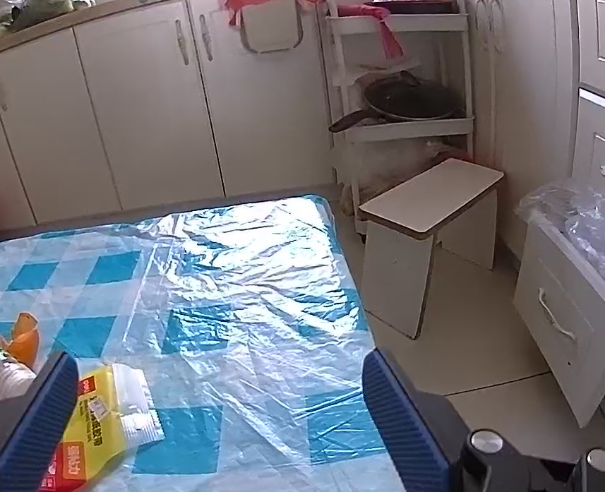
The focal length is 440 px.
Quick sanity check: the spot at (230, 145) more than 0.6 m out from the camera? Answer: Yes
